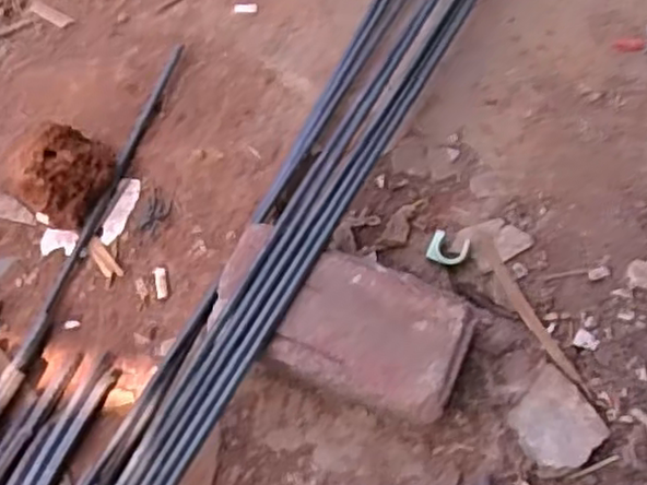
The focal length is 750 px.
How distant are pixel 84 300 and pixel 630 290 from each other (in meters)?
0.454

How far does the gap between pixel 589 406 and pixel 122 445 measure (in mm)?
347

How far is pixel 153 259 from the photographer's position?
0.654 meters

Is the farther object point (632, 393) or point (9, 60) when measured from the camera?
point (9, 60)

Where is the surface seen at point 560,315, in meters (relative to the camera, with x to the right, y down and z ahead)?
(0.191, 0.059, 0.595)

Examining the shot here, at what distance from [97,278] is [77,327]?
1.74 inches

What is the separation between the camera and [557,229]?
625 mm

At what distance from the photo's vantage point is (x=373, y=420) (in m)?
0.586

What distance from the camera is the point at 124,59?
747mm

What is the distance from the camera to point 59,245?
666 millimetres

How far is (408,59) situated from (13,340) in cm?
40.6

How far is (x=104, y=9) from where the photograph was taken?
0.774m

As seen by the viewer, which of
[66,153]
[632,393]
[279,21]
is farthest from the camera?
[279,21]

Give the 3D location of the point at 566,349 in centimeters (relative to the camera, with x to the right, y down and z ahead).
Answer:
(19.4, 8.5, 58.8)

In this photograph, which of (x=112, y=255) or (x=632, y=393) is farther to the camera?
(x=112, y=255)

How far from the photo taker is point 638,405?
558 mm

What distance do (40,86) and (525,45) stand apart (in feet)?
1.527

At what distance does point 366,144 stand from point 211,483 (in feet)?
0.953

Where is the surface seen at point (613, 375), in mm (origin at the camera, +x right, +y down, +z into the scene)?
(226, 104, 573)

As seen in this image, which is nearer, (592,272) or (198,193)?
(592,272)

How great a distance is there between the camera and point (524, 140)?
2.173 feet

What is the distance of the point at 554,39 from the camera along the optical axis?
0.700 m

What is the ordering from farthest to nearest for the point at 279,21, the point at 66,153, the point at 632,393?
1. the point at 279,21
2. the point at 66,153
3. the point at 632,393
